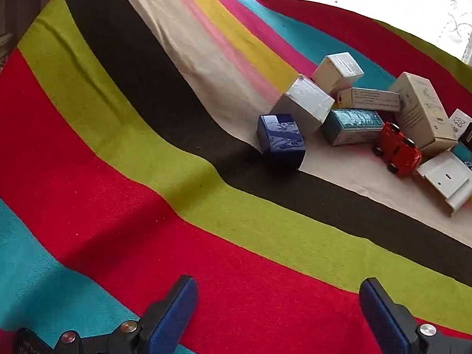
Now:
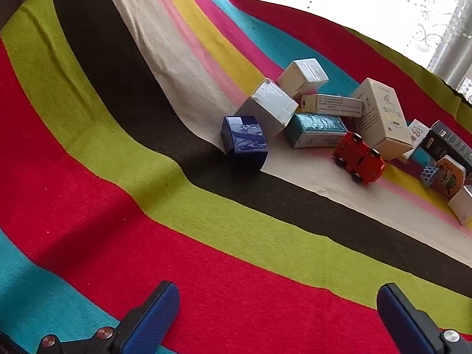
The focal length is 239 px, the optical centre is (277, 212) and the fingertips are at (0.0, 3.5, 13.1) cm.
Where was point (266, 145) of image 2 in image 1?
[303, 144]
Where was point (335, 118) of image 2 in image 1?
[372, 113]
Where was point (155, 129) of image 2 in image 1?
[187, 130]
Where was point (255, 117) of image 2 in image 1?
[291, 114]
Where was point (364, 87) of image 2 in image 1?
[402, 82]
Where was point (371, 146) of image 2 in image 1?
[409, 138]
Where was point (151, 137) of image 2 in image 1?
[183, 138]
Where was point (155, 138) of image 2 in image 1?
[188, 139]
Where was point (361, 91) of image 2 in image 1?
[400, 86]
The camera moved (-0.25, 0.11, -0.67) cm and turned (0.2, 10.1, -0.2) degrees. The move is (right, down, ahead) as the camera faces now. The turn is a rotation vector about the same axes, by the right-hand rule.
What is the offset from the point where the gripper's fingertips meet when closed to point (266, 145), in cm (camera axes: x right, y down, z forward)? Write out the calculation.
Same point in image 1: (303, 144)
Lens distortion: small
Without the rotation = (303, 144) rotated by (-0.2, -10.1, 0.2) degrees = (261, 145)
Shift in x = 261 - 266 = -5 px, too small to triangulate
Estimated depth ≈ 18.9 cm
Right of the camera = (x - centre x) × depth / focal length = (266 - 277) × 18.9 / 239 = -0.9 cm
Down from the camera = (y - centre y) × depth / focal length = (145 - 212) × 18.9 / 239 = -5.3 cm
Offset = (right, down, depth) - fingertips = (-0.9, -5.3, 18.9) - (0.0, 3.5, 13.1) = (-0.9, -8.8, 5.8) cm
Would closing now pinch that exact spot? no
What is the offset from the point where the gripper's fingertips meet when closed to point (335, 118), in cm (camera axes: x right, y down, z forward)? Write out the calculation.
Same point in image 1: (372, 113)
Lens distortion: too large to triangulate
Estimated depth ≈ 25.6 cm
Right of the camera ≈ 6.8 cm
Down from the camera ≈ -10.9 cm
Offset = (right, down, depth) - fingertips = (6.8, -10.9, 25.6) - (0.0, 3.5, 13.1) = (6.8, -14.4, 12.5) cm
Would closing now pinch that exact spot? no
